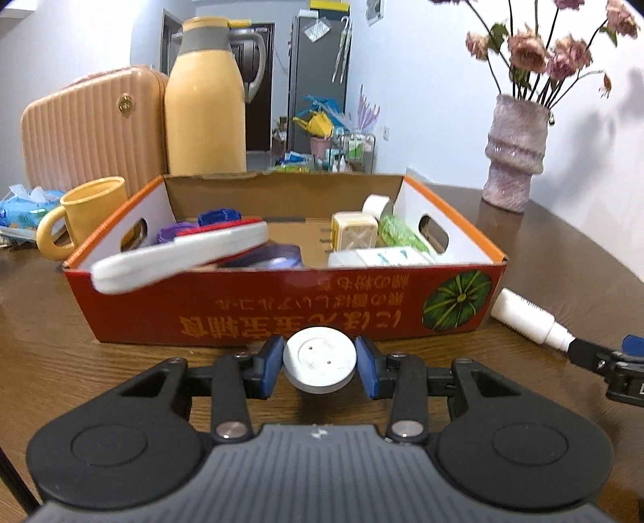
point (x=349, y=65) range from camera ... 243 centimeters
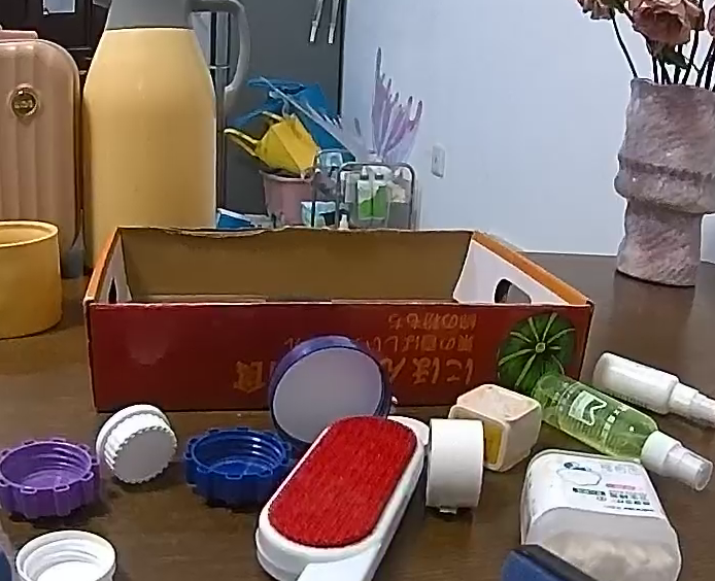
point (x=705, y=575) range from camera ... 33 centimeters
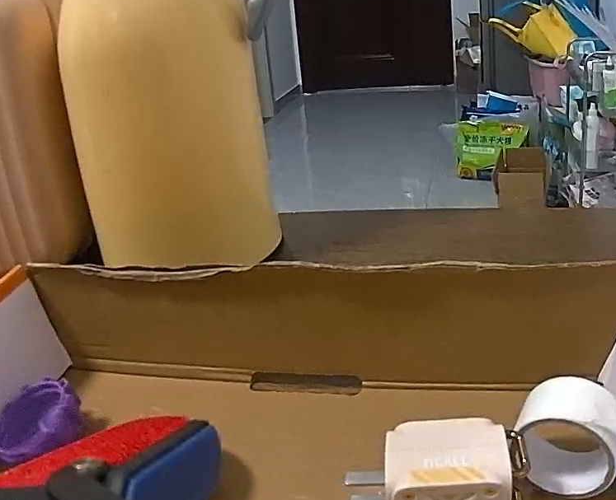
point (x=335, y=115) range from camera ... 409 centimeters
